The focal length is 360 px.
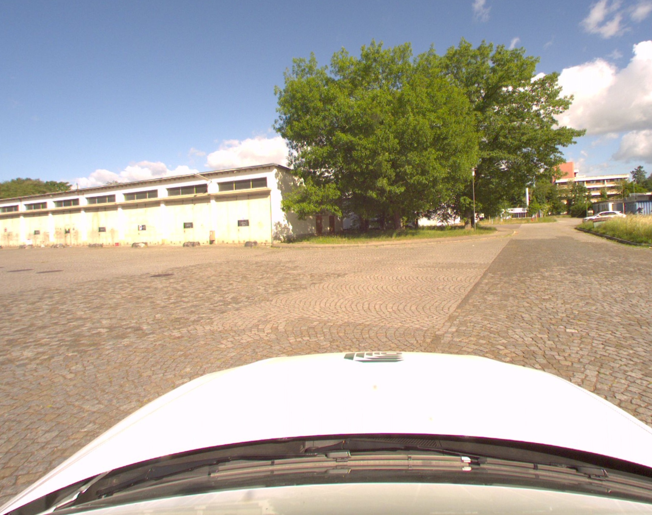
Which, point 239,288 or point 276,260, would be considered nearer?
point 239,288

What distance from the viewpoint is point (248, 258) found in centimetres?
1711

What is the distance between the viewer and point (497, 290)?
6857 millimetres

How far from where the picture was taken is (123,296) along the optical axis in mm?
8830

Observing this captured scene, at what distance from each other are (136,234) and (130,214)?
6.53 feet

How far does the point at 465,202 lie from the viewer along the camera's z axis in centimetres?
3231

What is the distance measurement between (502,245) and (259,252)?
13.1 m

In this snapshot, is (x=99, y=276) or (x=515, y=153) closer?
(x=99, y=276)

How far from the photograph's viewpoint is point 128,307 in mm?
7573

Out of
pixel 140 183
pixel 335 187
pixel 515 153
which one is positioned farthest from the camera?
pixel 140 183

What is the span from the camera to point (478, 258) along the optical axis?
11942mm

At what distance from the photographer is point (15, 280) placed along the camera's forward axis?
531 inches

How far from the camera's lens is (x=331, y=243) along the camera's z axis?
23.5 m

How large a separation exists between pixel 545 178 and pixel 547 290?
96.4ft

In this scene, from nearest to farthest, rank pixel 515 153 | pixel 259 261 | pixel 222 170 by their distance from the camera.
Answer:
1. pixel 259 261
2. pixel 222 170
3. pixel 515 153

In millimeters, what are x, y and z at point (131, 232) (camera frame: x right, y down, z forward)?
(-17470, -2445, 34683)

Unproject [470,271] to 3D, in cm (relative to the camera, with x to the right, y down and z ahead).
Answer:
(394, 38, 933)

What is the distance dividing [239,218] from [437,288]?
884 inches

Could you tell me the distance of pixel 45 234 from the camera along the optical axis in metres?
42.4

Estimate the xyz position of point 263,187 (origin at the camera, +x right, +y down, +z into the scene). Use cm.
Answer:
(-442, -509, 2629)

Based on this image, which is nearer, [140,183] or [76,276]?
[76,276]

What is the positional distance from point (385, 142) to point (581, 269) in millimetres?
12972

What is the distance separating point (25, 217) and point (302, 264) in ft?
149
